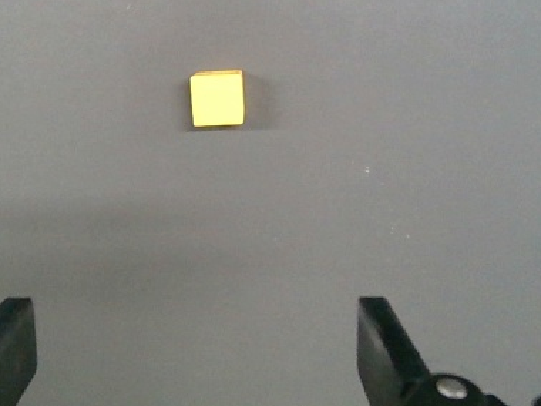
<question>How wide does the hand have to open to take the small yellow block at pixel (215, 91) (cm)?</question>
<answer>5.2 cm</answer>
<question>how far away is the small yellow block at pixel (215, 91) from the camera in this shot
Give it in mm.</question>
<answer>544 mm or so.</answer>
